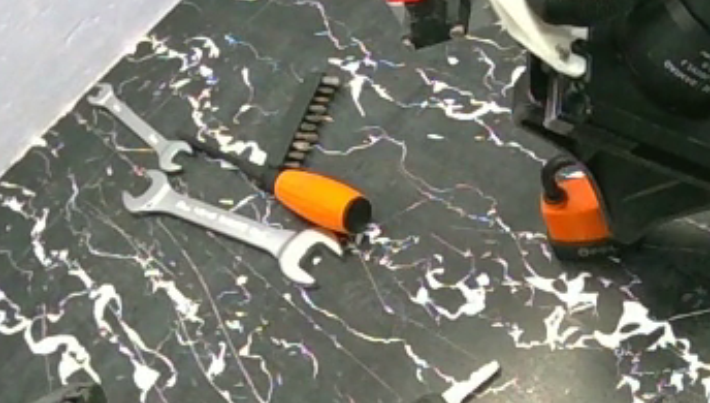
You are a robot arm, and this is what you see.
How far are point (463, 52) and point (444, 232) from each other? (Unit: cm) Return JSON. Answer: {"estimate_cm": 13}
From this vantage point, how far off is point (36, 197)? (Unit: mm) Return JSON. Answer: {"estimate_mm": 656}
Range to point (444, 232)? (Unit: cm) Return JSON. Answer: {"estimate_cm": 49}
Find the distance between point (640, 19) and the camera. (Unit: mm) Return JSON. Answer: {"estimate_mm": 320}
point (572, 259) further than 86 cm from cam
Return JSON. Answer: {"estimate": false}
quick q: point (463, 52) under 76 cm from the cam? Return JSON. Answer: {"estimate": true}
